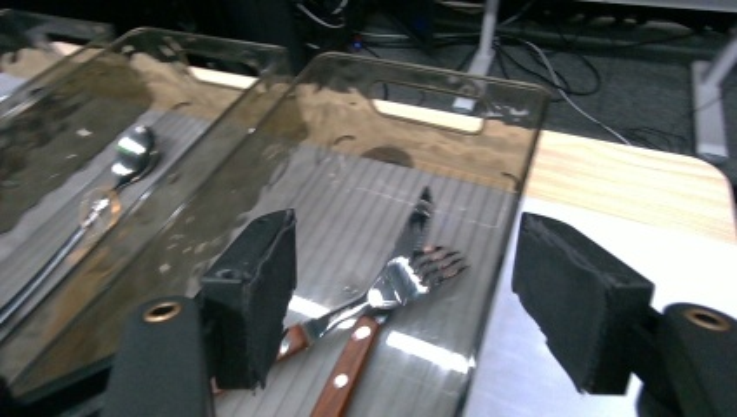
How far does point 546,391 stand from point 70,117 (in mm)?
373

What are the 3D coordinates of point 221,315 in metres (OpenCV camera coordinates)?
(-0.026, 0.019, 0.067)

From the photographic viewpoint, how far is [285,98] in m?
0.24

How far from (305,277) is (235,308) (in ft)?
0.58

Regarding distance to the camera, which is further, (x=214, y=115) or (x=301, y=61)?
(x=301, y=61)

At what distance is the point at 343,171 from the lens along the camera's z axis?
294mm

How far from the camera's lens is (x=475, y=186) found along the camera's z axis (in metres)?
0.27

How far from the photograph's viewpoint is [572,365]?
0.251ft

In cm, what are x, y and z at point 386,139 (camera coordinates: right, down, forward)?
(1.4, -5.2, 28.9)

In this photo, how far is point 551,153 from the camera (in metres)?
0.30

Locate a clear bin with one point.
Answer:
[487, 209]

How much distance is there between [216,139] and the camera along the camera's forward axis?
0.23m

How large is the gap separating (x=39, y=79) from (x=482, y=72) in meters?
1.40

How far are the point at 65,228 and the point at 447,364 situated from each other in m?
0.30

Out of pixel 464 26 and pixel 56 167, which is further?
pixel 464 26

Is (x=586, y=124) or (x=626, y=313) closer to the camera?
(x=626, y=313)

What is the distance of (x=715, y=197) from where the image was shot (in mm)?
265

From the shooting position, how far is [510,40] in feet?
5.11
